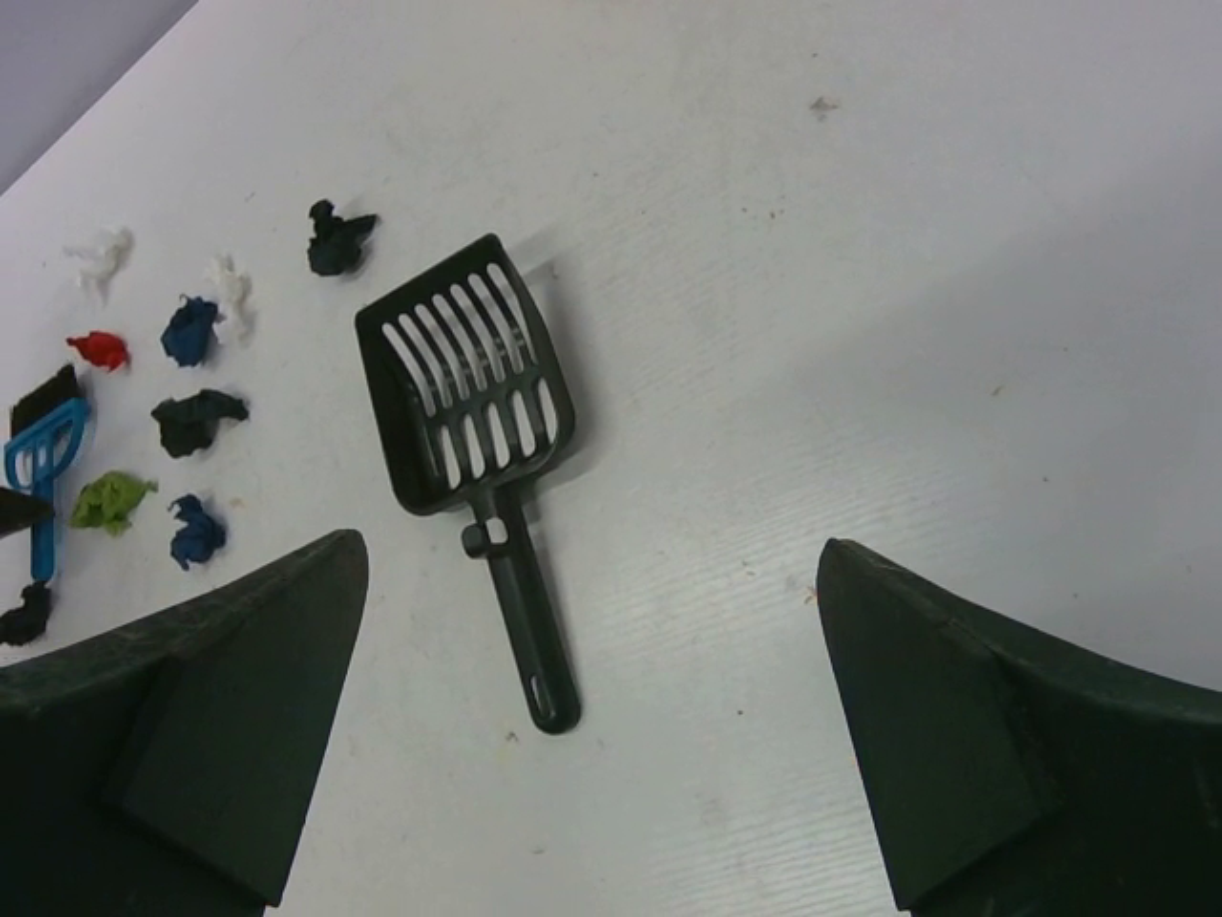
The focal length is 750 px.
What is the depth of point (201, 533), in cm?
45.1
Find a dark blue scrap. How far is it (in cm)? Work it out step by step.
Position in the image: (201, 535)
Edge pixels: (170, 549), (209, 515)
Size in pixels = √((209 - 170)² + (549 - 515)²) = 52 px
Physical size ≈ 3.1 cm
Distance from the camera = focal length × physical size / size in pixels = 750 × 3.1 / 52 = 44.7 cm
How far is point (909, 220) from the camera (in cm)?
29.6
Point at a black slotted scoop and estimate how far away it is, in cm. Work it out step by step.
Position in the image: (472, 409)
Edge pixels: (437, 266), (554, 733)
Size in pixels = √((554 - 437)² + (733 - 266)²) = 481 px
Physical size ≈ 22.3 cm
Distance from the camera = focal length × physical size / size in pixels = 750 × 22.3 / 481 = 34.8 cm
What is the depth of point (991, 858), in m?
0.08
